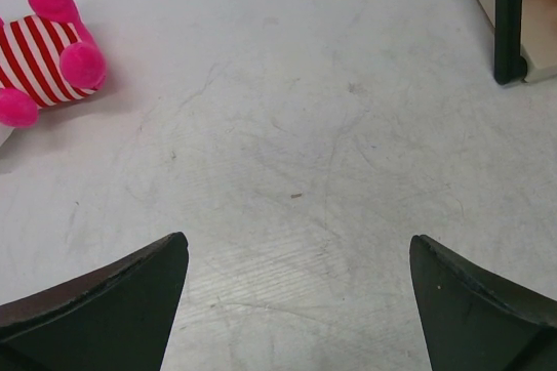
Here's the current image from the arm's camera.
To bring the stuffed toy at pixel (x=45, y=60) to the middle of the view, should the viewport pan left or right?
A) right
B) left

B

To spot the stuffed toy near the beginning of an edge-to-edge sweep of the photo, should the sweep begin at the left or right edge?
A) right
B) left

B

